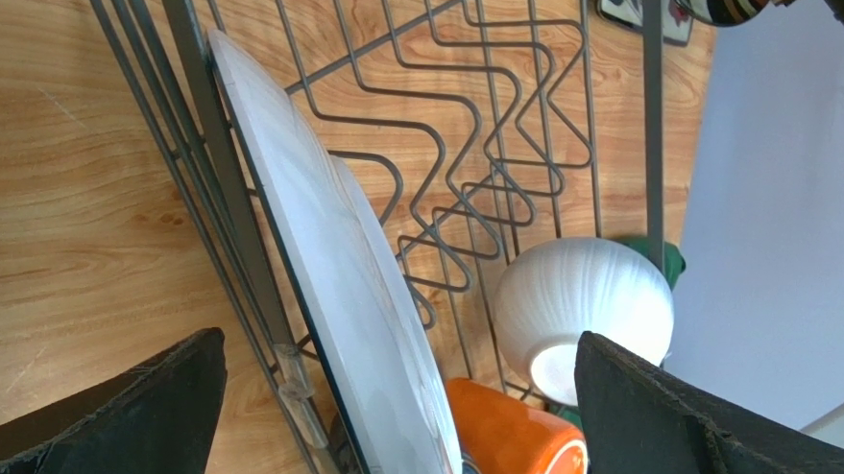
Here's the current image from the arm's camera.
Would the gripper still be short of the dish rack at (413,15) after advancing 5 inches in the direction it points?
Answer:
yes
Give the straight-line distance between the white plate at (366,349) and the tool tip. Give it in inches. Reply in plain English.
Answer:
The Euclidean distance from the gripper fingertips to the white plate at (366,349) is 1.4 inches.
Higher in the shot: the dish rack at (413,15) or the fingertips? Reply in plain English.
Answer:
In the shot, the dish rack at (413,15) appears higher than the fingertips.
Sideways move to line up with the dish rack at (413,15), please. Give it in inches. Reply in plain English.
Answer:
With respect to the gripper tips, the lateral displacement of the dish rack at (413,15) is 0.2 inches to the right.
